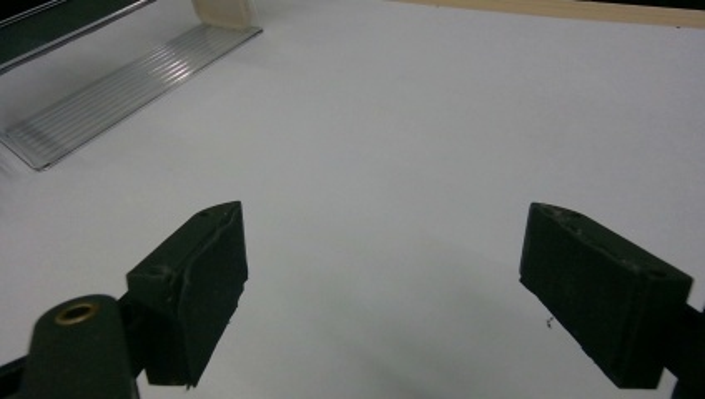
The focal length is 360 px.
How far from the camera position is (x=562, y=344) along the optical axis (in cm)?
14.5

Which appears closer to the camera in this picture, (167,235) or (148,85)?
(167,235)

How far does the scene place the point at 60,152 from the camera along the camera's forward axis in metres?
0.291

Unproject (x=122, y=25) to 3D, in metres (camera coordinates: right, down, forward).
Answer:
(-0.297, -0.224, 0.463)

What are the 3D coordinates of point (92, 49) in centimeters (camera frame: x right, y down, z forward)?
(-30.7, -17.7, 42.4)

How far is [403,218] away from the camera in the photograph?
7.85 inches

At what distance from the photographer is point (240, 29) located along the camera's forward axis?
400 millimetres

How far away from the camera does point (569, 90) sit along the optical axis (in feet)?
0.826

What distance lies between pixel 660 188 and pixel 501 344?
0.127m

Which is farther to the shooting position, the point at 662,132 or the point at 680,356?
the point at 662,132

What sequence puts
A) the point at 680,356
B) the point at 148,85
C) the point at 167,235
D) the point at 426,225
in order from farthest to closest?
the point at 148,85
the point at 167,235
the point at 426,225
the point at 680,356

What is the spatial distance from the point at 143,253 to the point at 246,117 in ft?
0.426

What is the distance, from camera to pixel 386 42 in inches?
13.21

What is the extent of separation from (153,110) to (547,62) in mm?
328

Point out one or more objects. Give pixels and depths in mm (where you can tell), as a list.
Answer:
- case (223,14)
- tray (125,92): 342 mm

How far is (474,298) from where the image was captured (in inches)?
6.44

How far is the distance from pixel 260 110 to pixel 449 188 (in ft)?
0.548

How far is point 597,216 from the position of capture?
183 millimetres
